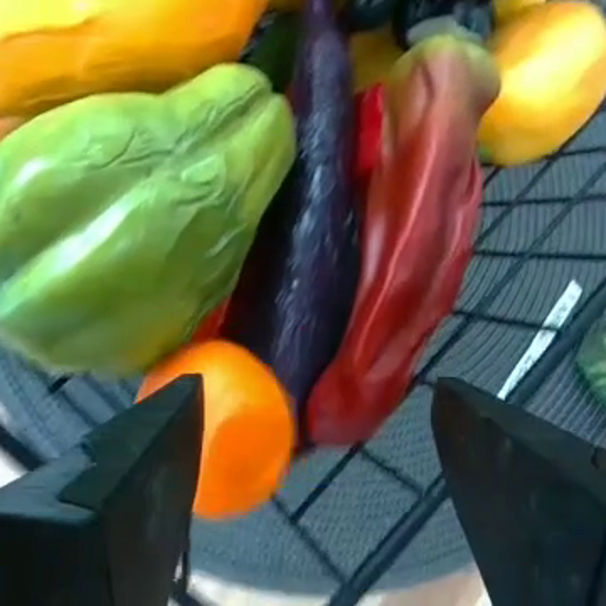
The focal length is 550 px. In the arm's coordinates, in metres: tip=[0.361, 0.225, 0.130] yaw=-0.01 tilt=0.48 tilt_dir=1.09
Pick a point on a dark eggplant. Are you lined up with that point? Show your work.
Dark eggplant: at (310, 253)
Where the gripper would land: (289, 391)
Offset right in the picture: about 0.011 m
Offset up in the picture: about 0.039 m
Picture right, in the arm's axes = (cos(yaw), sin(yaw)) = (cos(-0.01), sin(-0.01)) = (1.000, -0.010)
Picture up, in the arm's axes = (-sin(yaw), cos(yaw)) = (0.010, 1.000)
Move = offset right * picture right + offset up * picture up = 0.011 * (1.000, -0.010) + 0.039 * (0.010, 1.000) = (0.011, 0.039) m
Target = tip + move = (0.361, 0.225) + (0.011, 0.039) = (0.372, 0.264) m
Distance to move = sqrt(0.011^2 + 0.039^2) = 0.041 m
Lined up (within 0.02 m)? 0.041 >= 0.02, so no
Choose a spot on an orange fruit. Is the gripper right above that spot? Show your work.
Orange fruit: at (231, 419)
Where the gripper would land: (289, 391)
Offset right in the picture: about -0.017 m
Offset up in the picture: about -0.006 m
Picture right, in the arm's axes = (cos(yaw), sin(yaw)) = (cos(-0.01), sin(-0.01)) = (1.000, -0.010)
Picture up, in the arm's axes = (-sin(yaw), cos(yaw)) = (0.010, 1.000)
Move = offset right * picture right + offset up * picture up = -0.017 * (1.000, -0.010) + (-0.006) * (0.010, 1.000) = (-0.017, -0.006) m
Target = tip + move = (0.361, 0.225) + (-0.017, -0.006) = (0.344, 0.219) m
Distance to move = sqrt((-0.017)^2 + (-0.006)^2) = 0.018 m
Lined up (within 0.02 m)? 0.018 < 0.02, so yes
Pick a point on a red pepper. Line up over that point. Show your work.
Red pepper: at (401, 236)
Where the gripper would land: (289, 391)
Offset right in the picture: about 0.029 m
Offset up in the picture: about 0.040 m
Picture right, in the arm's axes = (cos(yaw), sin(yaw)) = (cos(-0.01), sin(-0.01)) = (1.000, -0.010)
Picture up, in the arm's axes = (-sin(yaw), cos(yaw)) = (0.010, 1.000)
Move = offset right * picture right + offset up * picture up = 0.029 * (1.000, -0.010) + 0.040 * (0.010, 1.000) = (0.029, 0.040) m
Target = tip + move = (0.361, 0.225) + (0.029, 0.040) = (0.390, 0.265) m
Distance to move = sqrt(0.029^2 + 0.040^2) = 0.049 m
Lined up before the move (within 0.02 m)? 0.049 >= 0.02, so no
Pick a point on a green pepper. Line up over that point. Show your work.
Green pepper: at (116, 219)
Where the gripper would land: (289, 391)
Offset right in the picture: about -0.043 m
Offset up in the picture: about 0.038 m
Picture right, in the arm's axes = (cos(yaw), sin(yaw)) = (cos(-0.01), sin(-0.01)) = (1.000, -0.010)
Picture up, in the arm's axes = (-sin(yaw), cos(yaw)) = (0.010, 1.000)
Move = offset right * picture right + offset up * picture up = -0.043 * (1.000, -0.010) + 0.038 * (0.010, 1.000) = (-0.043, 0.038) m
Target = tip + move = (0.361, 0.225) + (-0.043, 0.038) = (0.318, 0.263) m
Distance to move = sqrt((-0.043)^2 + 0.038^2) = 0.057 m
Lined up before the move (within 0.02 m)? 0.057 >= 0.02, so no
